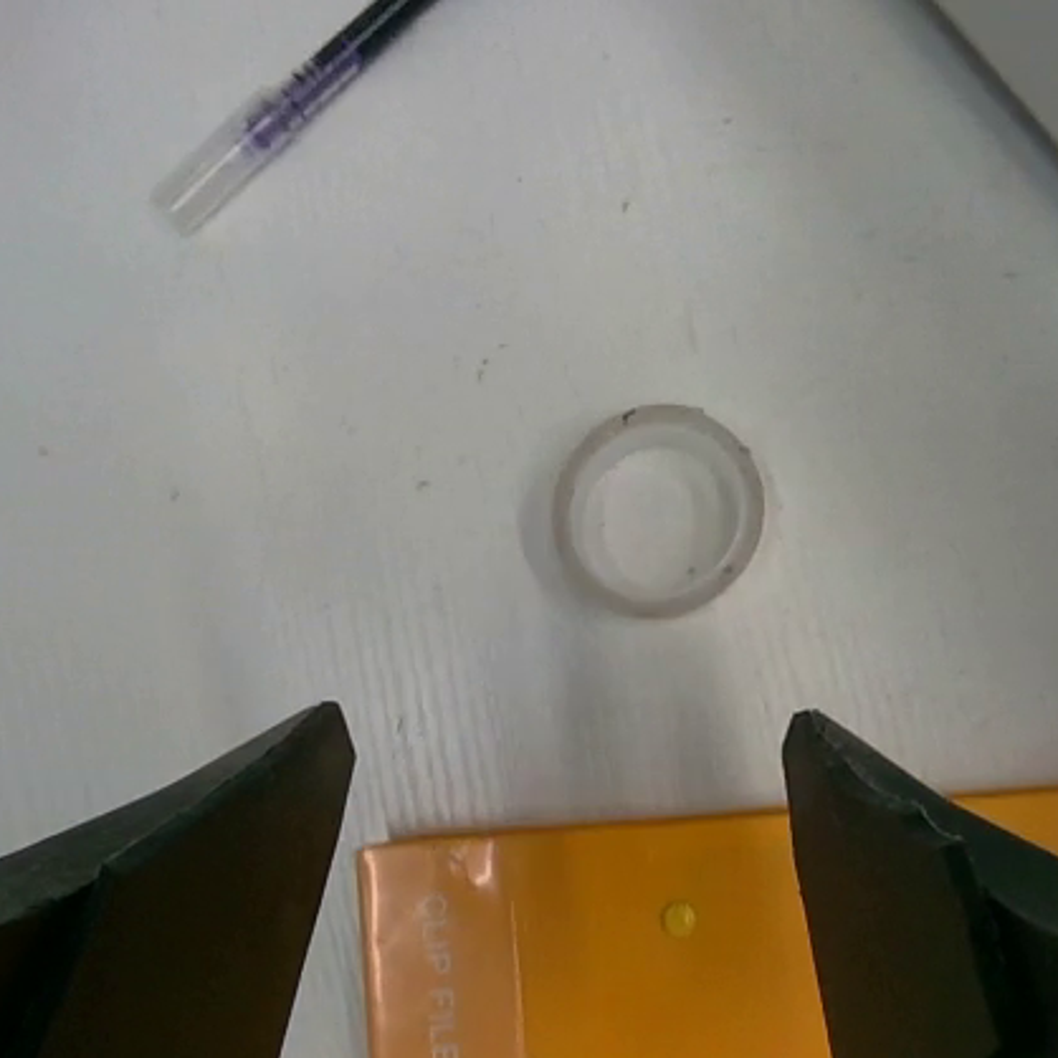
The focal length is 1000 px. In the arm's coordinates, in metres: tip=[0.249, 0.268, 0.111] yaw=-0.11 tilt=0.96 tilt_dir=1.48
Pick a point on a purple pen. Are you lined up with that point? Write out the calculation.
Purple pen: at (269, 120)
Spot straight below the gripper: (593, 717)
Gap right in the picture ≈ -0.086 m
Gap up in the picture ≈ 0.156 m
Picture right, in the arm's axes = (cos(yaw), sin(yaw)) = (cos(-0.11), sin(-0.11)) = (0.994, -0.110)
Picture up, in the arm's axes = (-sin(yaw), cos(yaw)) = (0.110, 0.994)
Move = gap right × picture right + gap up × picture up = -0.086 × (0.994, -0.110) + 0.156 × (0.110, 0.994) = (-0.068, 0.165) m
Goal = tip + move = (0.249, 0.268) + (-0.068, 0.165) = (0.181, 0.433) m
Length of the move = √((-0.068)² + 0.165²) = 0.178 m
Lined up (within 0.02 m)? 0.178 ≥ 0.02, so no
